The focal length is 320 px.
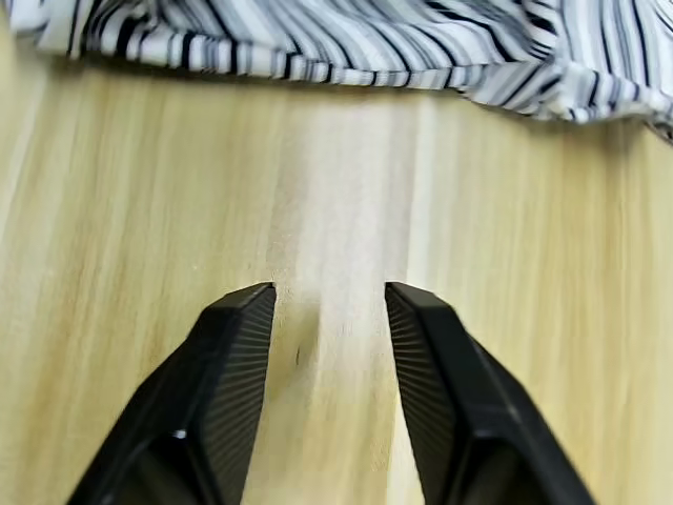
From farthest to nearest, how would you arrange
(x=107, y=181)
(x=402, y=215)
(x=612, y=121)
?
(x=612, y=121) → (x=402, y=215) → (x=107, y=181)

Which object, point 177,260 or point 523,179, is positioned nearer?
point 177,260

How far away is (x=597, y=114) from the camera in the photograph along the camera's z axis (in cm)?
16.0

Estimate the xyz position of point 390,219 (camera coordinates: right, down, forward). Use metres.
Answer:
(0.025, -0.024, 0.148)

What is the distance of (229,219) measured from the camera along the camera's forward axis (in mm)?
129

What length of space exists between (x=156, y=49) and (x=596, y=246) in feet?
0.755

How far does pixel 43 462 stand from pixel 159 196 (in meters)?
0.099

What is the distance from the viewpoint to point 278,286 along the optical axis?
13.2 centimetres

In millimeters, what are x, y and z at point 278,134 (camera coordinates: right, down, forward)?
(-25, -58, 137)

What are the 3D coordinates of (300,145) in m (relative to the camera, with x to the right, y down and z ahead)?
(-0.016, -0.055, 0.140)

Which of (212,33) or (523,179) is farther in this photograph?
(523,179)

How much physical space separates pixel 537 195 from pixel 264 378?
0.537ft

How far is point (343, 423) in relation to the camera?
0.130m

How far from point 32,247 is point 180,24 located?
10.1 cm

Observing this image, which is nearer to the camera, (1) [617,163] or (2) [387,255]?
(2) [387,255]

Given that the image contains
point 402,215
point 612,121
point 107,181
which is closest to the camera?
point 107,181

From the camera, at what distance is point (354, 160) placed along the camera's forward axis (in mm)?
145

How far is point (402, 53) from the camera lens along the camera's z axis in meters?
0.147

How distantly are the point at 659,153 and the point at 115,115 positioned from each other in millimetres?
293

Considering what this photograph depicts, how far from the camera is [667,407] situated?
172 millimetres

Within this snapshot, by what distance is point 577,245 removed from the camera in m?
0.172

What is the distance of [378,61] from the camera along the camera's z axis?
0.145 m

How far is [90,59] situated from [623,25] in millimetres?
262
